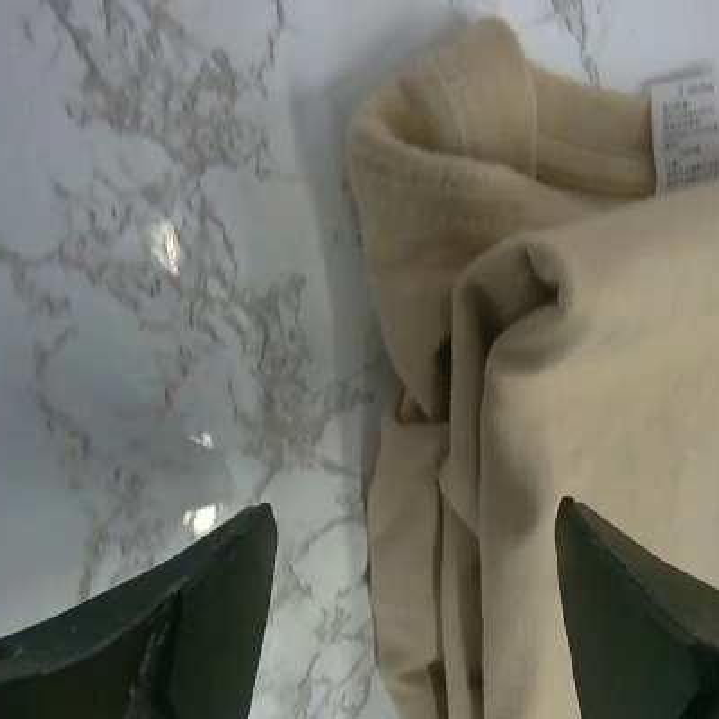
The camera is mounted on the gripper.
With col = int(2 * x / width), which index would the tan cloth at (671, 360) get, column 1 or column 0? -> column 1
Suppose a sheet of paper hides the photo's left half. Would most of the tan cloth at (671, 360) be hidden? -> no
